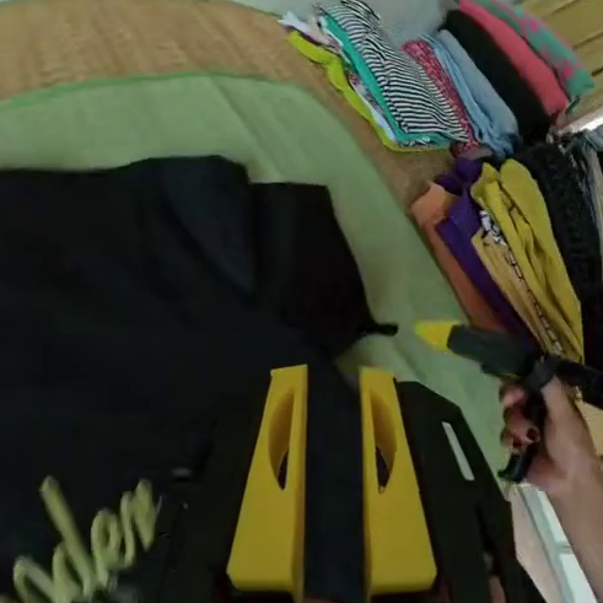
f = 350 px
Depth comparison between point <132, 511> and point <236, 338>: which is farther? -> Point <236, 338> is deeper.
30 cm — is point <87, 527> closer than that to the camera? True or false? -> true
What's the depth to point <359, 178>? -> 45.6 cm, roughly.
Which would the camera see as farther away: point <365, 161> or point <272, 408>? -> point <365, 161>
